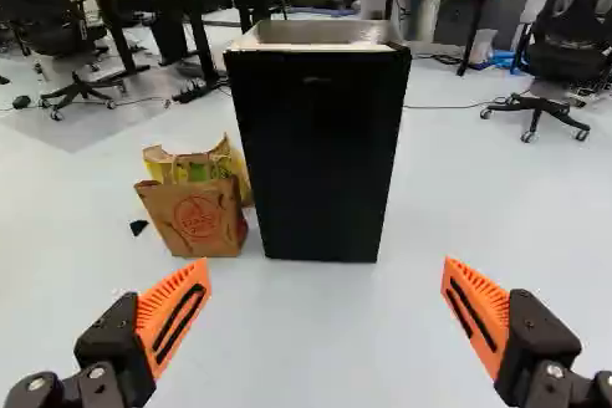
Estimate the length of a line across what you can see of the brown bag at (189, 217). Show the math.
True span ≈ 33.6 cm
Opposite edges: (152, 220), (243, 215)
Apparent span = √((243 − 152)² + (220 − 215)²) = 91 px
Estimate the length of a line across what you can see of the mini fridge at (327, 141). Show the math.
True span ≈ 43.9 cm
Opposite edges: (243, 141), (396, 141)
Apparent span = 396 − 243 = 153 px
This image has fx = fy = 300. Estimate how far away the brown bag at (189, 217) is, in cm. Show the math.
Depth = focal length × true span ÷ apparent span = 300 × 33.6 ÷ 91 = 110.8 cm
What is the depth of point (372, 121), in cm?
79.3
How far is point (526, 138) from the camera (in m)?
1.87
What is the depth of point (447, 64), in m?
3.15
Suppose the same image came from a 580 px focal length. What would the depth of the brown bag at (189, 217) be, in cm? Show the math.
Depth = focal length × true span ÷ apparent span = 580 × 33.6 ÷ 91 = 214.2 cm
